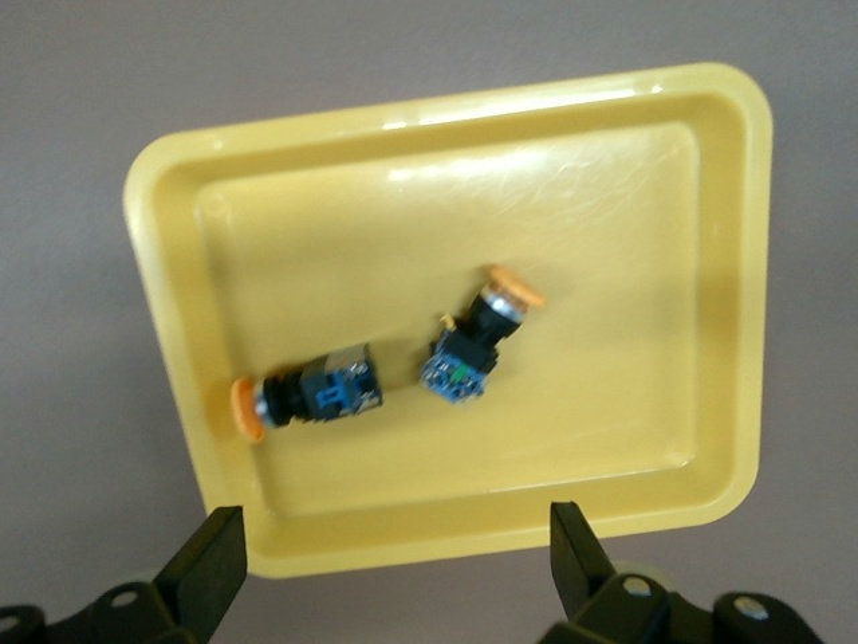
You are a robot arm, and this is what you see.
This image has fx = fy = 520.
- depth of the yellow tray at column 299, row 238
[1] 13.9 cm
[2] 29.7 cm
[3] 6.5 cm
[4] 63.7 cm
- [2] 29.7 cm
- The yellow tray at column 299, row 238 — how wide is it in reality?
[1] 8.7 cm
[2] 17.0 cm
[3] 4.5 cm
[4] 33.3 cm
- [4] 33.3 cm
